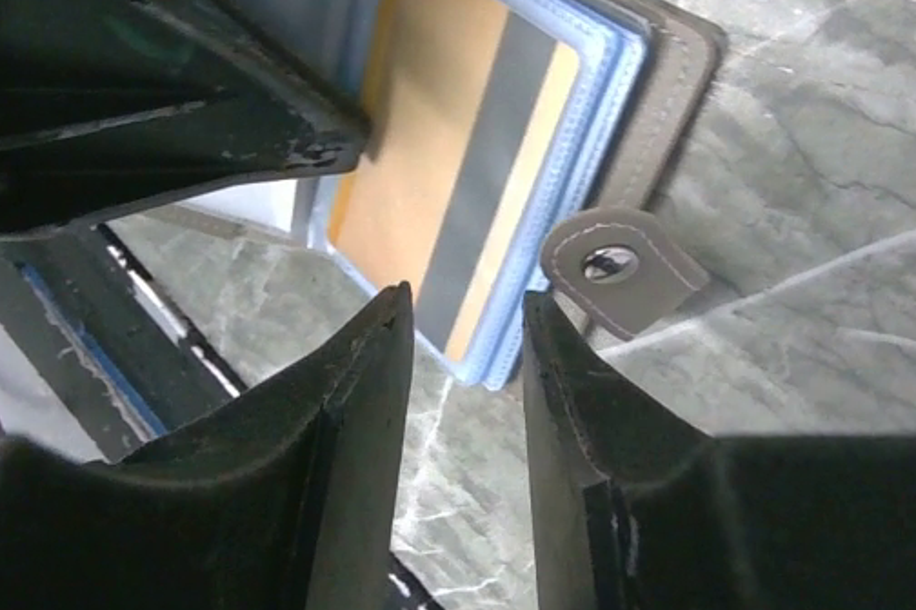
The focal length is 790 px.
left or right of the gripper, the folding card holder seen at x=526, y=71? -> right
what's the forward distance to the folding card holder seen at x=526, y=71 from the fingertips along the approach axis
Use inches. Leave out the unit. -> 1.4
